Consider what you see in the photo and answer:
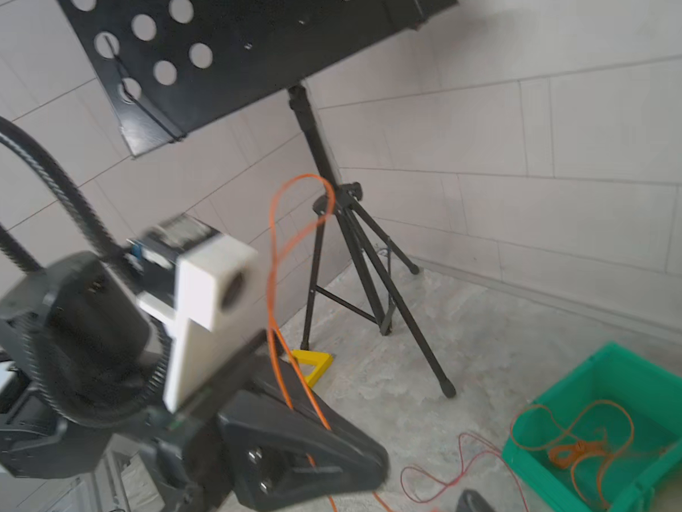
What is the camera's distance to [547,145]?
22.16 inches

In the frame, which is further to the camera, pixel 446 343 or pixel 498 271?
pixel 498 271

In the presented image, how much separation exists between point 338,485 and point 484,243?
643mm

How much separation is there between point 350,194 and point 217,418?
0.43m

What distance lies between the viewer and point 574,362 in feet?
1.84

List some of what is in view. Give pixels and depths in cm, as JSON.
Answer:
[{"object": "green bin", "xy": [666, 379], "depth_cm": 42.1}]

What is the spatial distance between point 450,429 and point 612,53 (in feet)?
1.55

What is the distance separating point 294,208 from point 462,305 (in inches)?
17.74

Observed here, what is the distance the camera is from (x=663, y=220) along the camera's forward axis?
1.658ft

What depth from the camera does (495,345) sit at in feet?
2.07

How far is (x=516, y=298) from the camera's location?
69.2cm

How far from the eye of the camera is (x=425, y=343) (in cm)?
58.9

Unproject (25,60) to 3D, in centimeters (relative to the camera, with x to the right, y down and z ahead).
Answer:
(-49.5, -28.4, 59.9)

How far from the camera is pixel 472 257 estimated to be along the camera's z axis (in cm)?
80.4

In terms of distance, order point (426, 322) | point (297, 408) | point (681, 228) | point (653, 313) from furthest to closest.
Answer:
point (426, 322) → point (653, 313) → point (681, 228) → point (297, 408)

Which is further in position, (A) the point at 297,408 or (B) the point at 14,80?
(B) the point at 14,80

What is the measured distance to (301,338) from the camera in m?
0.82

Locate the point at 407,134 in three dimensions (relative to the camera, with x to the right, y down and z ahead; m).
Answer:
(0.123, -0.209, 0.751)
